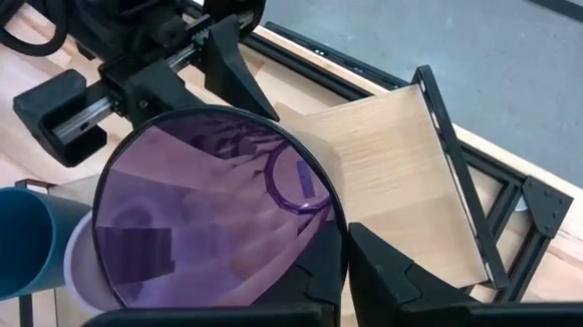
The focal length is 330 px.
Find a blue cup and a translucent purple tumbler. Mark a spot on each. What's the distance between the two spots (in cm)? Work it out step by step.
Blue cup: pixel (30, 210), depth ≈ 25.9 cm
Translucent purple tumbler: pixel (215, 202), depth ≈ 14.4 cm
Gap in the image plane ≈ 18.6 cm
Depth gap = 25.9 - 14.4 = 11.5 cm
Straight-line distance = sqrt(gap in the image plane^2 + depth gap^2) = sqrt(18.6^2 + 11.5^2) = 21.9 cm
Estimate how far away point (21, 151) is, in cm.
52.1
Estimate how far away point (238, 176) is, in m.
0.14
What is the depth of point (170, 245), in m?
0.14
